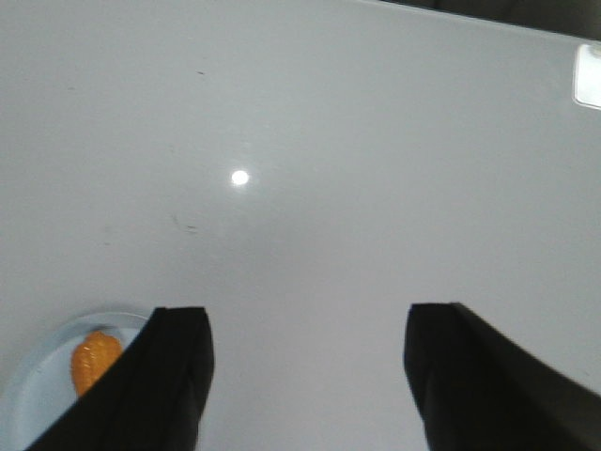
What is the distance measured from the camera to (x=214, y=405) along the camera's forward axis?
45.4 centimetres

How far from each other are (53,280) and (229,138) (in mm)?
252

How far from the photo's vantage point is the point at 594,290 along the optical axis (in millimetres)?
505

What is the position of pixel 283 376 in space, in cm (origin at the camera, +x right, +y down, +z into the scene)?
(-1.4, 16.2, 46.5)

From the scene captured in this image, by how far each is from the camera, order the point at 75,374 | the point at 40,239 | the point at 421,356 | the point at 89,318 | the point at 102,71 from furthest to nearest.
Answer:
1. the point at 102,71
2. the point at 40,239
3. the point at 89,318
4. the point at 75,374
5. the point at 421,356

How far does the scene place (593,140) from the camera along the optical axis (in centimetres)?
57.9

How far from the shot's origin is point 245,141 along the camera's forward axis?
57.0 cm

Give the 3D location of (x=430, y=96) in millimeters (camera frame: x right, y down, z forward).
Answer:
(172, -153, 601)

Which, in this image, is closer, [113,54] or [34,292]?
[34,292]

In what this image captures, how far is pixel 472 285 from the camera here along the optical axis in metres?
0.505

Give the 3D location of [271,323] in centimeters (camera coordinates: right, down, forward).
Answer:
(-2.7, 11.4, 48.5)

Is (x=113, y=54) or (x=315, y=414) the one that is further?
(x=113, y=54)

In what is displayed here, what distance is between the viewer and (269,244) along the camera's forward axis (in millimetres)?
518

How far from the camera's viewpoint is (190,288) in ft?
1.633

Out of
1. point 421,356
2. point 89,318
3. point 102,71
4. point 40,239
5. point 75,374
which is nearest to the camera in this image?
point 421,356

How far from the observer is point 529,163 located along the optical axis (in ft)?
1.852

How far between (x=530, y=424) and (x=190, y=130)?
54.8 centimetres

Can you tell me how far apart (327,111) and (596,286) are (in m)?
0.365

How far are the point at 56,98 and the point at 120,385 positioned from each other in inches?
23.67

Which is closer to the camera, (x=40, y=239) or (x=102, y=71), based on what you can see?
(x=40, y=239)

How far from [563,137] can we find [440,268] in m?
0.242

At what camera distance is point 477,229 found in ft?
1.740

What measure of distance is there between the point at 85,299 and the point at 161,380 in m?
0.457
